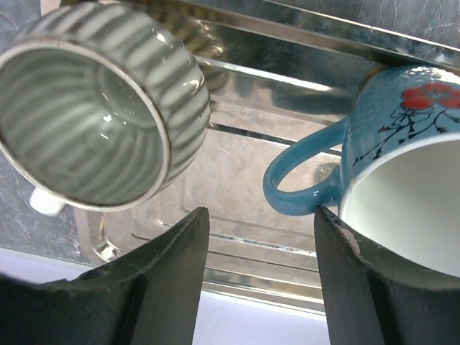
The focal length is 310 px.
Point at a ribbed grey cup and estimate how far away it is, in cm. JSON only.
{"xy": [95, 95], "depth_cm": 20.5}
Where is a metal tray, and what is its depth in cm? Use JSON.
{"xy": [290, 59], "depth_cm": 19.3}
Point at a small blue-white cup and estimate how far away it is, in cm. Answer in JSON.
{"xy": [444, 185], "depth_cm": 15.4}
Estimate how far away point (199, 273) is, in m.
0.125
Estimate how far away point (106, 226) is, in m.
0.282
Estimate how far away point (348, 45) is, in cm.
18.6
